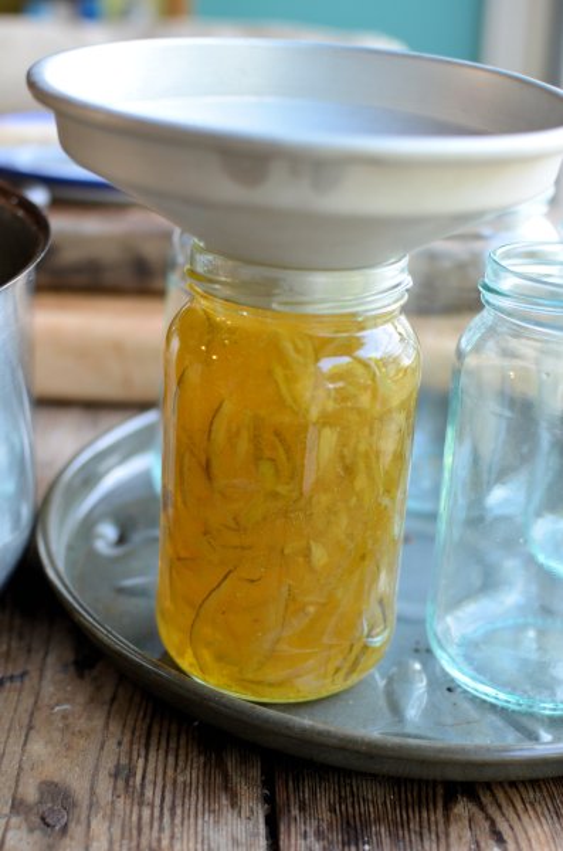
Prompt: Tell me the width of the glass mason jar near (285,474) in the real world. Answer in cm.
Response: 7.1

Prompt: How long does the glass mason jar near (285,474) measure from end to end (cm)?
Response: 12.6

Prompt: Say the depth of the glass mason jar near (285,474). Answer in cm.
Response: 50.3

